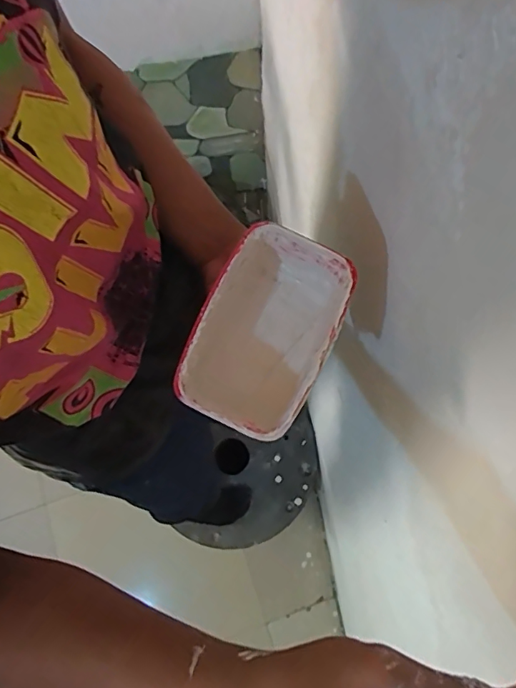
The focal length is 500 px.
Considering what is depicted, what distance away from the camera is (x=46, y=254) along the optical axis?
321 mm

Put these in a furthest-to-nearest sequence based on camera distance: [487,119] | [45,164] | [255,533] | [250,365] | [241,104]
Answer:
[255,533]
[241,104]
[250,365]
[45,164]
[487,119]

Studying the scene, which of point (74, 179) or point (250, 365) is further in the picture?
point (250, 365)

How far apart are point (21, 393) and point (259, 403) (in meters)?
0.184

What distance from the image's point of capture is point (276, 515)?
1.458 meters

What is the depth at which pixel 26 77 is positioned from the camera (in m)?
0.258

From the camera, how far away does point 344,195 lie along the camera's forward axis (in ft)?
1.869

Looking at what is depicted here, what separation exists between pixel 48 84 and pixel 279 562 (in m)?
1.737

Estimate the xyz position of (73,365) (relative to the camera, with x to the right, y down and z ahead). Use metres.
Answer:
(-0.142, 0.016, 0.395)

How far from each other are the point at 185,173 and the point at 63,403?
0.240m

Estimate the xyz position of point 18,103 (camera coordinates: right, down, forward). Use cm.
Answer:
(-12.1, -12.1, 25.6)

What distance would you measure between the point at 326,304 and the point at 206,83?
908mm

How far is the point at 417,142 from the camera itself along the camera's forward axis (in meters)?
0.321

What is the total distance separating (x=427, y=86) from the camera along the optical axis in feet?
0.958

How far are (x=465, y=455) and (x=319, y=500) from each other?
152.6cm

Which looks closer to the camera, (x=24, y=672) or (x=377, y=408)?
(x=24, y=672)

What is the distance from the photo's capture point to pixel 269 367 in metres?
0.449

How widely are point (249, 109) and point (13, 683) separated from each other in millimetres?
1229

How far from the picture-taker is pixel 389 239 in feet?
1.368

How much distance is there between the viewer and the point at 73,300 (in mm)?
355

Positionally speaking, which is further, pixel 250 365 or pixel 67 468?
pixel 67 468

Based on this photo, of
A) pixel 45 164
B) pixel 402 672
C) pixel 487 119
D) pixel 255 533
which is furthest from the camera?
pixel 255 533

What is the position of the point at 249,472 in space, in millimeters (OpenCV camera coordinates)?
(-24, 373, 1473)
